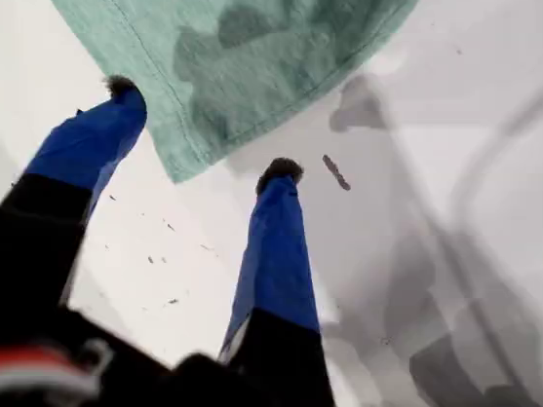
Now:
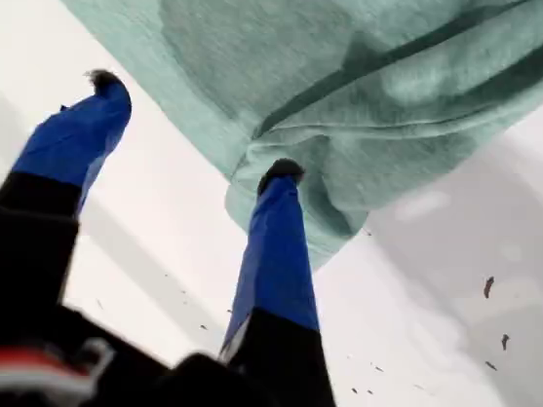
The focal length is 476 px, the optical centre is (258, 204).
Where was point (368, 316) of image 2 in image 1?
[153, 167]
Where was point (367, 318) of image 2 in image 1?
[152, 170]
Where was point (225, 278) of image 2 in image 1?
[26, 126]
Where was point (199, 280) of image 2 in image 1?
[3, 130]
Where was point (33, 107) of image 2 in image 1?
out of view
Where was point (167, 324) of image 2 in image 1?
out of view
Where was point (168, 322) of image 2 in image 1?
out of view
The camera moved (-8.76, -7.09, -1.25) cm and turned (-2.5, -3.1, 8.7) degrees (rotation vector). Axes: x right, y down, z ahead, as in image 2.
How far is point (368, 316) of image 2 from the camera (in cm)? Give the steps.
Match in image 1: (153, 167)
Lens distortion: small
Corrected for the turn = (153, 167) rotated by (2.5, 3.1, -8.7) degrees = (173, 161)
Disparity in x = 173 - 368 = -195 px
Pixels from centre = 173 - 258 = -85 px
Depth = (focal length · move right - pixels from centre · move ahead) / disparity = (476 · (-8.76) - (-85) · (-1.25)) / (-195) = (-4169.76 - 106.25) / (-195) = -4276.01 / (-195) = 21.9 cm
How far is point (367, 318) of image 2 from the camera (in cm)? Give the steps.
Match in image 1: (152, 170)
Lens distortion: small
Corrected for the turn = (152, 170) rotated by (2.5, 3.1, -8.7) degrees = (173, 164)
Disparity in x = 173 - 367 = -194 px
Pixels from centre = 173 - 258 = -85 px
Depth = (focal length · move right - pixels from centre · move ahead) / disparity = (476 · (-8.76) - (-85) · (-1.25)) / (-194) = (-4169.76 - 106.25) / (-194) = -4276.01 / (-194) = 22.0 cm
